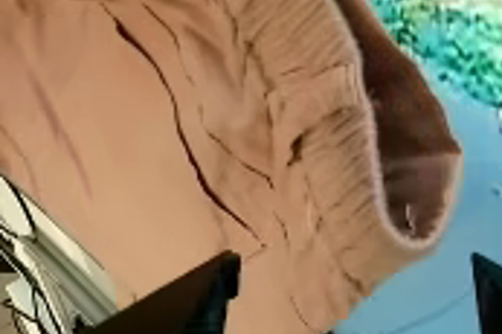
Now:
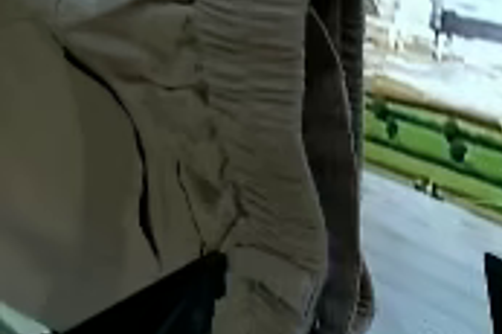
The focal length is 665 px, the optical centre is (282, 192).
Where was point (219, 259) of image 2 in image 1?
on the gripper
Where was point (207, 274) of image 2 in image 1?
on the gripper
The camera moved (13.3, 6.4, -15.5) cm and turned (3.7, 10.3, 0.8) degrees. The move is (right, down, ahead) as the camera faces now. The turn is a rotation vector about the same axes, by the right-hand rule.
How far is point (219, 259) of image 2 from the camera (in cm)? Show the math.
In image 1: it moves with the camera, so can't triangulate
Depth by eye ≈ 16.1 cm
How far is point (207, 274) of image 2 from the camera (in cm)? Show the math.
In image 1: it moves with the camera, so can't triangulate
Depth by eye ≈ 15.0 cm
